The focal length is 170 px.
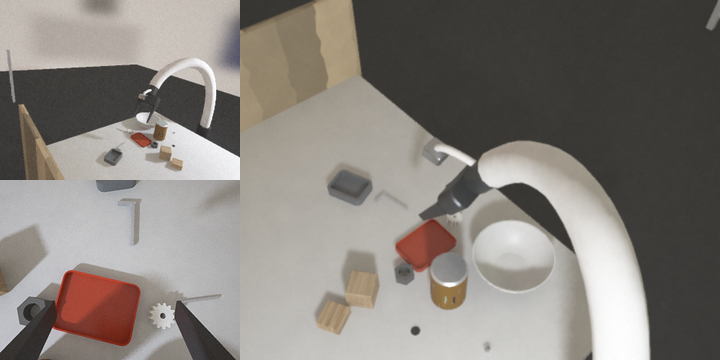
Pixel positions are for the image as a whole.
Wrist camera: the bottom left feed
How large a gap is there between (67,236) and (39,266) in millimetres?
66

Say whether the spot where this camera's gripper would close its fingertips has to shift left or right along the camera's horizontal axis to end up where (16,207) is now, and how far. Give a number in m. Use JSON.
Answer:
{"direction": "left", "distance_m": 0.171}

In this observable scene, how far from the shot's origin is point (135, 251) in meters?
0.277

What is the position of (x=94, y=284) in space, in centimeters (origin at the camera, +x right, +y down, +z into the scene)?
(-3.9, 2.1, 26.4)

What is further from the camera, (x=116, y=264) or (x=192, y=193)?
(x=192, y=193)

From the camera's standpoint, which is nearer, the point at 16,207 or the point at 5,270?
the point at 5,270

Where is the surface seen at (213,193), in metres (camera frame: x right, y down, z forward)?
(0.159, -0.131, 0.296)

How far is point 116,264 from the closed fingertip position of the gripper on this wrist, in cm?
14.2

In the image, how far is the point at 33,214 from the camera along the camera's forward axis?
0.291 m

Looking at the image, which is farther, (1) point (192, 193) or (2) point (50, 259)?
(1) point (192, 193)

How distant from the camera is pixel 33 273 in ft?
0.889

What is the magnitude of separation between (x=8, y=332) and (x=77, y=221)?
0.197 metres

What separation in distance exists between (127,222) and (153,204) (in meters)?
0.054

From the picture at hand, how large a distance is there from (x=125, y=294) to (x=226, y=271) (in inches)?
6.34

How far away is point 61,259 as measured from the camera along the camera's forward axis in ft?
0.903

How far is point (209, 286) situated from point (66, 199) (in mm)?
269

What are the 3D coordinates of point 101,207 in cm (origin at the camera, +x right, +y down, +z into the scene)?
(-3.1, -10.5, 29.2)

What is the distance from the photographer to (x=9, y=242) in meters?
0.281

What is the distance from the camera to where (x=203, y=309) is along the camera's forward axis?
10.18 inches

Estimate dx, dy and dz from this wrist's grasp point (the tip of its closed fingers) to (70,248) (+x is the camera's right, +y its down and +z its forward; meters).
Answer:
(-0.076, -0.064, 0.142)

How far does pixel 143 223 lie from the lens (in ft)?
0.938

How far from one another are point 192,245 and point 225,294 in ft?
0.293

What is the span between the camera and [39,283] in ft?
0.879

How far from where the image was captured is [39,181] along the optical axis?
0.303 m
